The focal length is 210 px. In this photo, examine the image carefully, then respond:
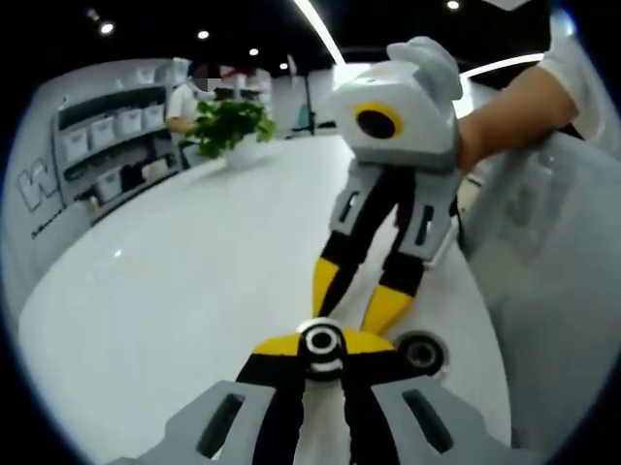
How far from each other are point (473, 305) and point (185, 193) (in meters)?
0.726

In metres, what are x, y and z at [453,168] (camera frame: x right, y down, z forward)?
(0.088, -0.045, 0.106)

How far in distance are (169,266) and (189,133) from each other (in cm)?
61.9

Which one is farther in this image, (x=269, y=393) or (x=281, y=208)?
(x=281, y=208)

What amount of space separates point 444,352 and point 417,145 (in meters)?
0.128

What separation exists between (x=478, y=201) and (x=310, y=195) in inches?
11.64

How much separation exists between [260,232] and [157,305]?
0.568 ft

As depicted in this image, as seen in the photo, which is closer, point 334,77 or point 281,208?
point 281,208

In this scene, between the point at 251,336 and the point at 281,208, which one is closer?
the point at 251,336

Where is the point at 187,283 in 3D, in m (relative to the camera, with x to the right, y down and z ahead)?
(-0.151, 0.054, 0.202)

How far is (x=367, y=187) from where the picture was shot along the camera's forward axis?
14.6cm

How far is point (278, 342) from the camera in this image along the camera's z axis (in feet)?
0.306

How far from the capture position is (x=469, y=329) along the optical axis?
0.404 ft

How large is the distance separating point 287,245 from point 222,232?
0.402 ft

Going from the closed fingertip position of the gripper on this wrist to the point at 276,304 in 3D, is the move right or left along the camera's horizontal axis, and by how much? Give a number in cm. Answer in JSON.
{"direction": "left", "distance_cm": 4.0}

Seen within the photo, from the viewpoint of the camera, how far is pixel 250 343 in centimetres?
14.0

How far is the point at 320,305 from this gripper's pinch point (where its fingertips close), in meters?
0.029

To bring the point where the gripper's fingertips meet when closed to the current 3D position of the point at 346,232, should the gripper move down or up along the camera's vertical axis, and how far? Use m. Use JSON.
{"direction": "up", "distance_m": 0.062}

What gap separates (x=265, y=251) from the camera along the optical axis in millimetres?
246

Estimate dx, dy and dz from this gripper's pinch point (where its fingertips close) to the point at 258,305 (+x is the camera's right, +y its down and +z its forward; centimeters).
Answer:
(-5.6, 0.4, 5.9)

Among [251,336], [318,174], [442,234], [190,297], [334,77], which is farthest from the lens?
[334,77]

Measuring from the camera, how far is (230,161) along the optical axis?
706mm

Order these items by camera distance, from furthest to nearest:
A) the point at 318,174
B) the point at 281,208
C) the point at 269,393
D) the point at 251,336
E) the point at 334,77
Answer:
the point at 334,77, the point at 318,174, the point at 281,208, the point at 251,336, the point at 269,393

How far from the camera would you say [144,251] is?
0.272 m

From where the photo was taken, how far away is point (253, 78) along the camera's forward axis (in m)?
3.036

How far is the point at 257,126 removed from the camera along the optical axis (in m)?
0.633

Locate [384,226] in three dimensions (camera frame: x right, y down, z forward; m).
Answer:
(0.093, -0.015, 0.273)
